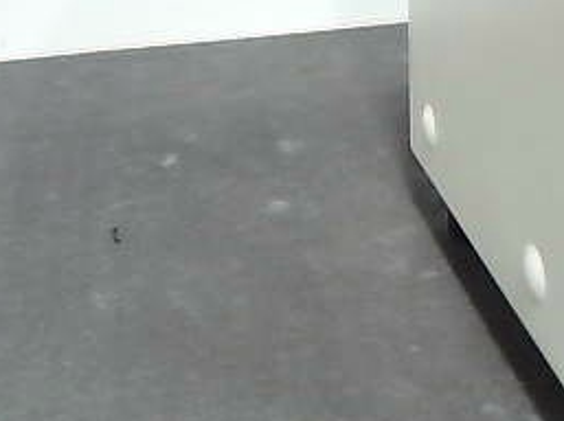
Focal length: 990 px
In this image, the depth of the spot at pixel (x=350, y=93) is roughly 61.1 cm.
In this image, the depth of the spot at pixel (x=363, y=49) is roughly 68.5 cm.
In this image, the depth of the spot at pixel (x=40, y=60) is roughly 70.2 cm.
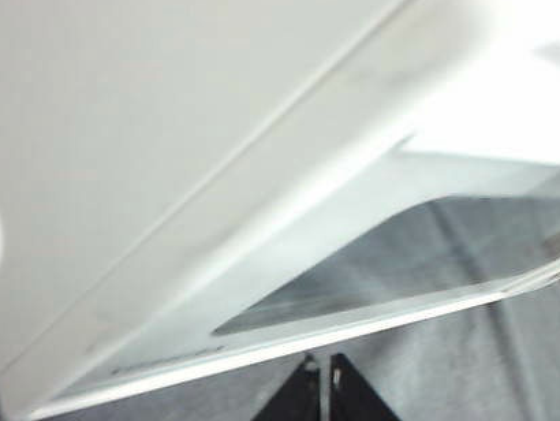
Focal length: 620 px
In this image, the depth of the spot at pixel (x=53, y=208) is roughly 15.1 cm.
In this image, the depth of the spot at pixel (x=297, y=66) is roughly 9.2 cm.
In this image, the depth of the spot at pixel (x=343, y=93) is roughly 8.7 cm.
